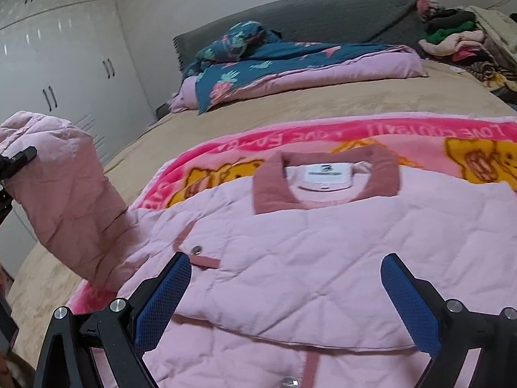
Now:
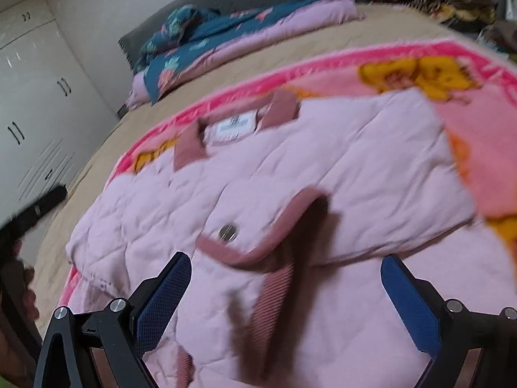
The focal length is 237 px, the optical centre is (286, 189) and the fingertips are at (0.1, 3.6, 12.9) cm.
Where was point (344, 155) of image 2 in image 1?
[465, 244]
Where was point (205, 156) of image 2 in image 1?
[296, 203]
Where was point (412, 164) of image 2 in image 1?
[514, 261]
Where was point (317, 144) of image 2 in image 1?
[441, 227]
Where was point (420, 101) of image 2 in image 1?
[513, 199]
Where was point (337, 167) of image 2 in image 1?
[462, 256]
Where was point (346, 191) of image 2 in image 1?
[470, 280]
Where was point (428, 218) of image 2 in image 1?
out of view
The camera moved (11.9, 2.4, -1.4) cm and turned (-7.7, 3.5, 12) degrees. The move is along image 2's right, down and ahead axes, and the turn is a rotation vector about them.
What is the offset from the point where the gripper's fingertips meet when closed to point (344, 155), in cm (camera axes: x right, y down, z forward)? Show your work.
Match in image 1: (465, 244)
Lens distortion: too large to triangulate
Depth by eye ≈ 20.5 cm
Right of the camera ≈ 5.1 cm
Down from the camera ≈ -3.1 cm
Offset = (right, down, depth) − fingertips = (5.1, -3.1, 20.5) − (0.1, 3.6, 12.9) = (5.0, -6.7, 7.6) cm
If I closed now, would that point be between the fingertips? no
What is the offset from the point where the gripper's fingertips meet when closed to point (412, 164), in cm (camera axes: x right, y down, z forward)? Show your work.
Match in image 1: (514, 261)
Lens distortion: too large to triangulate
Depth by eye ≈ 17.3 cm
Right of the camera ≈ 10.2 cm
Down from the camera ≈ -2.1 cm
Offset = (right, down, depth) − fingertips = (10.2, -2.1, 17.3) − (0.1, 3.6, 12.9) = (10.1, -5.7, 4.4) cm
If I closed now, would that point be between the fingertips? no
